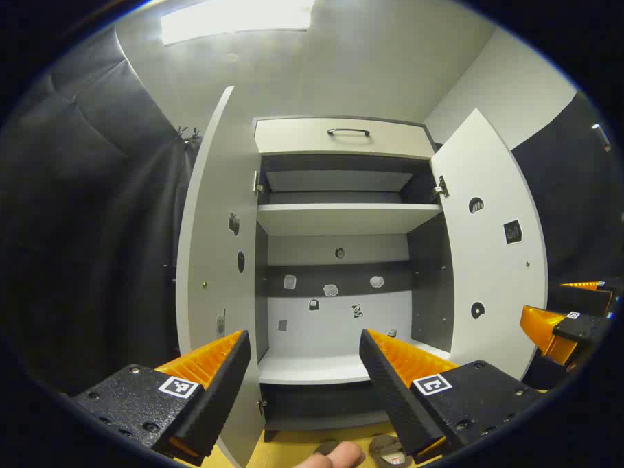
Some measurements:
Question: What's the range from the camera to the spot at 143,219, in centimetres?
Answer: Roughly 59 cm.

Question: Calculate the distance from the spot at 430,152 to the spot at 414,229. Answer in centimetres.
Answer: Around 29 cm, point to point.

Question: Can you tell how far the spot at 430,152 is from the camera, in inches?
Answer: That's 21 in.

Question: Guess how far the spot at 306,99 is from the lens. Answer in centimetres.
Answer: It's 162 cm away.

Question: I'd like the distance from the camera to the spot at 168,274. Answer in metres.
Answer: It's about 0.67 m away.

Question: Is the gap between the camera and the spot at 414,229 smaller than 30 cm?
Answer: no

